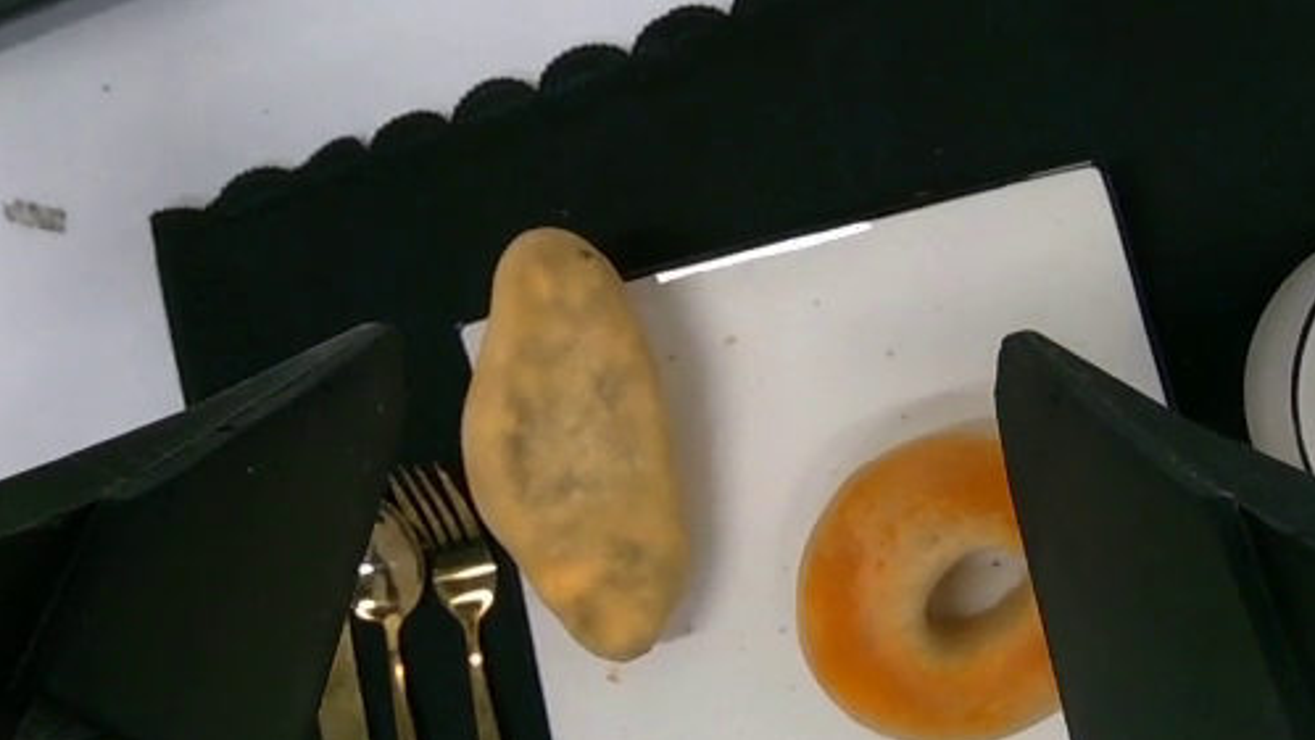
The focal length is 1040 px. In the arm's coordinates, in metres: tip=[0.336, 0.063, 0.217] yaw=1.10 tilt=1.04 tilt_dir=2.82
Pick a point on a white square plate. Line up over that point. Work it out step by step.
White square plate: pixel (831, 348)
Spot straight below the gripper: (857, 367)
Offset right in the picture ~ -0.009 m
Offset up in the picture ~ 0.006 m
Picture right, in the arm's axes = (cos(yaw), sin(yaw)) = (cos(1.10), sin(1.10)) = (0.454, 0.891)
Picture up, in the arm's axes = (-sin(yaw), cos(yaw)) = (-0.891, 0.454)
Move = offset right * picture right + offset up * picture up = -0.009 * (0.454, 0.891) + 0.006 * (-0.891, 0.454) = (-0.009, -0.005) m
Target = tip + move = (0.336, 0.063) + (-0.009, -0.005) = (0.327, 0.058) m
Length of the move = sqrt((-0.009)**2 + (-0.005)**2) = 0.010 m
Already lined up (within 0.02 m)? 0.010 < 0.02, so yes
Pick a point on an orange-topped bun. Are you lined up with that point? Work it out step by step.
Orange-topped bun: pixel (931, 678)
Spot straight below the gripper: (857, 367)
Offset right in the picture ~ 0.023 m
Offset up in the picture ~ -0.085 m
Picture right, in the arm's axes = (cos(yaw), sin(yaw)) = (cos(1.10), sin(1.10)) = (0.454, 0.891)
Picture up, in the arm's axes = (-sin(yaw), cos(yaw)) = (-0.891, 0.454)
Move = offset right * picture right + offset up * picture up = 0.023 * (0.454, 0.891) + (-0.085) * (-0.891, 0.454) = (0.086, -0.018) m
Target = tip + move = (0.336, 0.063) + (0.086, -0.018) = (0.422, 0.045) m
Length of the move = sqrt(0.086**2 + (-0.018)**2) = 0.088 m
Lined up (within 0.02 m)? 0.088 >= 0.02, so no
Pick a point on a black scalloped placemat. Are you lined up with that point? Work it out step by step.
Black scalloped placemat: pixel (1195, 17)
Spot straight below the gripper: (857, 367)
Offset right in the picture ~ 0.107 m
Offset up in the picture ~ 0.109 m
Picture right, in the arm's axes = (cos(yaw), sin(yaw)) = (cos(1.10), sin(1.10)) = (0.454, 0.891)
Picture up, in the arm's axes = (-sin(yaw), cos(yaw)) = (-0.891, 0.454)
Move = offset right * picture right + offset up * picture up = 0.107 * (0.454, 0.891) + 0.109 * (-0.891, 0.454) = (-0.049, 0.145) m
Target = tip + move = (0.336, 0.063) + (-0.049, 0.145) = (0.287, 0.208) m
Length of the move = sqrt((-0.049)**2 + 0.145**2) = 0.153 m
Lined up (within 0.02 m)? 0.153 >= 0.02, so no
